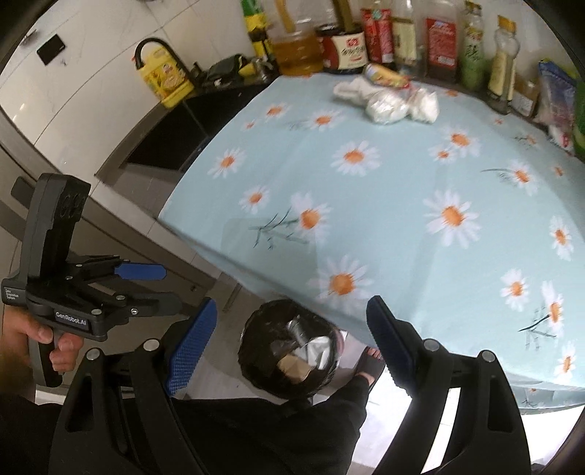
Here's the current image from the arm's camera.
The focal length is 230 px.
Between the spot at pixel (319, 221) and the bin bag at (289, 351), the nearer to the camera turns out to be the spot at pixel (319, 221).
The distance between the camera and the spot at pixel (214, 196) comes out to 0.290 meters.
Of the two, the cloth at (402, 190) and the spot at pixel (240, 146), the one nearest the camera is the cloth at (402, 190).
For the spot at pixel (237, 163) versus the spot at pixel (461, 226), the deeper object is the spot at pixel (237, 163).
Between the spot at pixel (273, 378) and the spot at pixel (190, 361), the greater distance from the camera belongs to the spot at pixel (273, 378).
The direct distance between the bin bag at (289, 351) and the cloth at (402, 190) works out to 0.494 meters.
